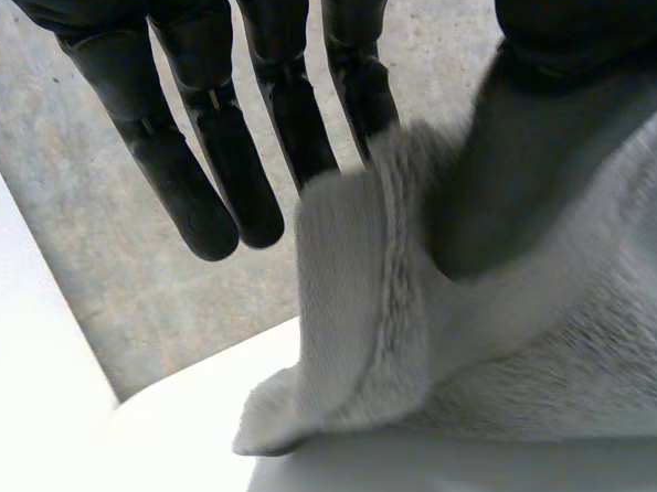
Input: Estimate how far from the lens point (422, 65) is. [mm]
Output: 730 mm
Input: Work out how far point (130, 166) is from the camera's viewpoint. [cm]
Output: 65.7 cm
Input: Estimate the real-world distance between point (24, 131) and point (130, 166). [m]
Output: 0.149 m
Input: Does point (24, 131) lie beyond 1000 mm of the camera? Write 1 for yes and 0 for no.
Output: 0
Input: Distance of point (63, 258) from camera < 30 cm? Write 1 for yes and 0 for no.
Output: 0
